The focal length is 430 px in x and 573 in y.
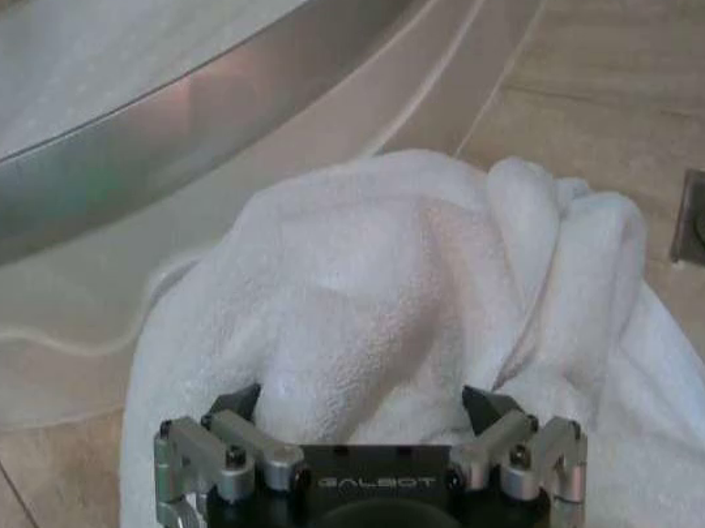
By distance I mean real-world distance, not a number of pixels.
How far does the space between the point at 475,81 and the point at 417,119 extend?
0.456 feet

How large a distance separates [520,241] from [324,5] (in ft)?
0.70

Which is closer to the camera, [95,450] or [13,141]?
[95,450]

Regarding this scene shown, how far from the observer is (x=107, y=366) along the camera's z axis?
41.9cm

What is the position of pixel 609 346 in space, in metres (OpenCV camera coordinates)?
(0.176, 0.042, 0.295)

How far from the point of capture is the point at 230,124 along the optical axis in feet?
1.13

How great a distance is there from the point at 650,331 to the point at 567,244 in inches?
3.10

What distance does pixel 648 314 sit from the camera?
1.030 ft

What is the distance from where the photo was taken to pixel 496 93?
606mm

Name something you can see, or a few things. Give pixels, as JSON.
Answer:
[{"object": "towel", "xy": [404, 292]}]

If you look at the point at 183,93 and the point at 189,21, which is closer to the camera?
the point at 183,93

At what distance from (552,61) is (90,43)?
0.80 metres

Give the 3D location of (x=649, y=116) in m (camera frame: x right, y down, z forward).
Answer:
(0.366, -0.136, 0.529)

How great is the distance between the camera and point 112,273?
1.228 feet

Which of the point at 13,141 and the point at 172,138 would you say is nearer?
the point at 172,138

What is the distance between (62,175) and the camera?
1.072 ft

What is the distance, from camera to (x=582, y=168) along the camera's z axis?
0.51m

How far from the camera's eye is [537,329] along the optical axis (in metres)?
0.27
